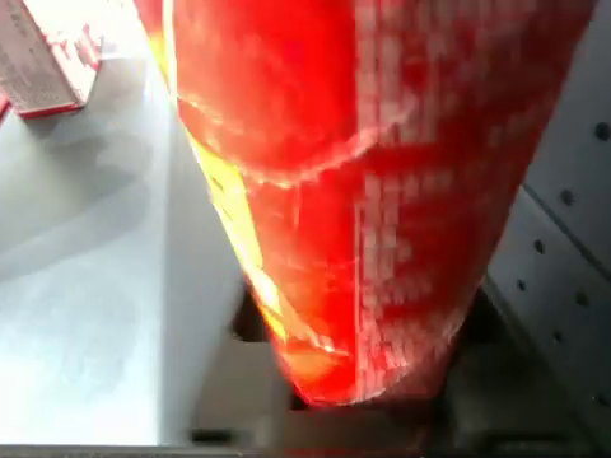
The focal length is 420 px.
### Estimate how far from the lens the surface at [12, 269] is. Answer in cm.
Looks like 23.1 centimetres.

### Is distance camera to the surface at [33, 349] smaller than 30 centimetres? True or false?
True.

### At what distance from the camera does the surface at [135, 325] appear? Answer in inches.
About 7.9 inches from the camera.

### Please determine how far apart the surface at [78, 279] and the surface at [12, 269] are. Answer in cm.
Close to 4.1 centimetres.

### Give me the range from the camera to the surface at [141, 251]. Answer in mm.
232 millimetres, roughly.

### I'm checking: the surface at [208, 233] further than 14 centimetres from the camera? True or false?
True.

